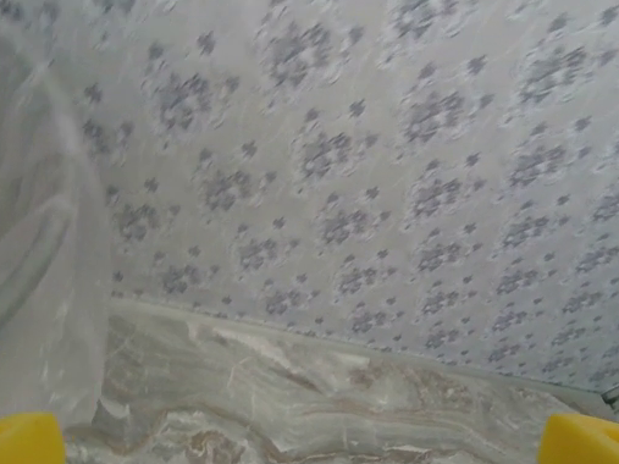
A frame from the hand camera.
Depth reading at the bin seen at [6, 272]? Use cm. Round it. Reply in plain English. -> In this image, the depth of the bin seen at [6, 272] is roughly 15 centimetres.
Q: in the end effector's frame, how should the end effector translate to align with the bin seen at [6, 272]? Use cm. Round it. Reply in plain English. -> To point right at the bin seen at [6, 272], I need to shift 9 centimetres left and 1 centimetre up.
